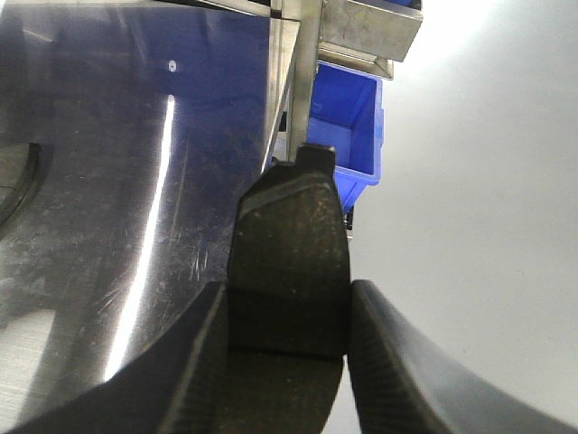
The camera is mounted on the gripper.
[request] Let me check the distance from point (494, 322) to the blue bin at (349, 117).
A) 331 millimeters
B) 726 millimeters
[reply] B
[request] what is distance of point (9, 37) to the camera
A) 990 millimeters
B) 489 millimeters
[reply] B
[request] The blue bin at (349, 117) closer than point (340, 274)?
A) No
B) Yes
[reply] A
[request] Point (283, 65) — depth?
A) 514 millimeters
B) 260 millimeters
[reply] A
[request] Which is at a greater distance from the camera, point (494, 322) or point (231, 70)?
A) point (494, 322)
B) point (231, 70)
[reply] A
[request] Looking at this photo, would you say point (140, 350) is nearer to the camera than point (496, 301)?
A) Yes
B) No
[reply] A
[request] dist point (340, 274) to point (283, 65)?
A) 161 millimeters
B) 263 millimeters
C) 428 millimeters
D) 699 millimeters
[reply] C
